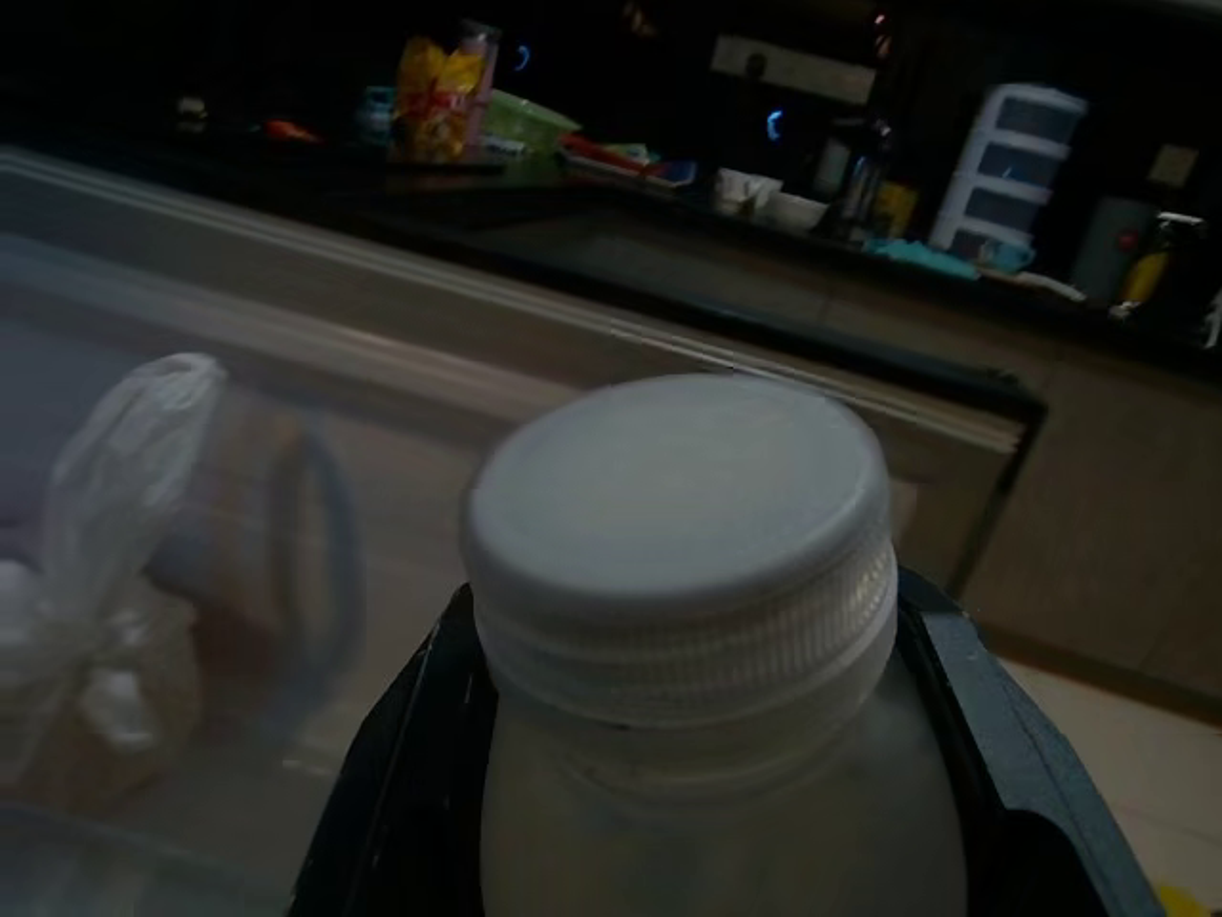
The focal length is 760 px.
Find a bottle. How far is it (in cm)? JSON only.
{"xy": [715, 746], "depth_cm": 6.3}
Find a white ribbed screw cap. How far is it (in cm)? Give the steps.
Pixel: (676, 535)
Edges: (468, 571), (888, 532)
Apparent span = sqrt((888 - 468)^2 + (571 - 532)^2) = 422 px
Actual span: about 3.8 cm
Depth = focal length * actual span / apparent span = 760 * 3.8 / 422 = 6.8 cm
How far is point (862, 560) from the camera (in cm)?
6.5
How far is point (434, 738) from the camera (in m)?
0.070
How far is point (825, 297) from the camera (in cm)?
110.4
